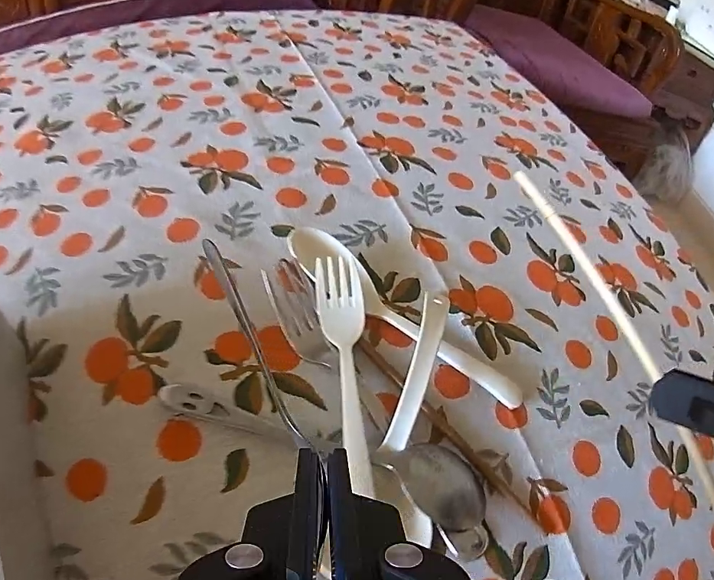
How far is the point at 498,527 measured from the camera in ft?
0.653

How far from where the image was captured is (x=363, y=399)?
9.07 inches

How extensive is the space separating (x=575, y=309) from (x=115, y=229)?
1.018ft

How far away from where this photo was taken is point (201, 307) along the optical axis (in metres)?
0.246

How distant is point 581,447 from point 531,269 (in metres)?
0.130

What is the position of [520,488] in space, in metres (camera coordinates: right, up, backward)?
(0.085, -0.098, -0.214)

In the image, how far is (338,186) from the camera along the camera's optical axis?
33.2 centimetres

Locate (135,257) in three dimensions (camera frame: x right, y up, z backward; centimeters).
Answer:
(-13.2, 2.2, -26.0)

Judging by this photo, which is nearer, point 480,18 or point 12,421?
point 12,421

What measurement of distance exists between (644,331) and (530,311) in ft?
0.346

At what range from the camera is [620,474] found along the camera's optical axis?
228 mm

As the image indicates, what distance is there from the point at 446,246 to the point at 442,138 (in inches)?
5.62

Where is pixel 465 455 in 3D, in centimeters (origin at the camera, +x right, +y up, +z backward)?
(5.5, -8.1, -22.1)

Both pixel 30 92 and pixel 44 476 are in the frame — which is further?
pixel 30 92

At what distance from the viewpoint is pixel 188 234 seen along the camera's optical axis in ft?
0.912

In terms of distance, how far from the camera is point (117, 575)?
6.01 inches

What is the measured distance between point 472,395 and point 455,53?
0.498 meters

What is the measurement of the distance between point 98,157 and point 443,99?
0.335m

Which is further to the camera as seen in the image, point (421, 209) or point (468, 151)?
point (468, 151)

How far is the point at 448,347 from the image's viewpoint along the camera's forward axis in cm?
25.0

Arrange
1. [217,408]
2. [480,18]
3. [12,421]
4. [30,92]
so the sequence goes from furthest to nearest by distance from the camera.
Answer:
1. [480,18]
2. [30,92]
3. [217,408]
4. [12,421]

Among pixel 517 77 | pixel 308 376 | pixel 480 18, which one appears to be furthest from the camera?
pixel 480 18

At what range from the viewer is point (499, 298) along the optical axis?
29.2 cm
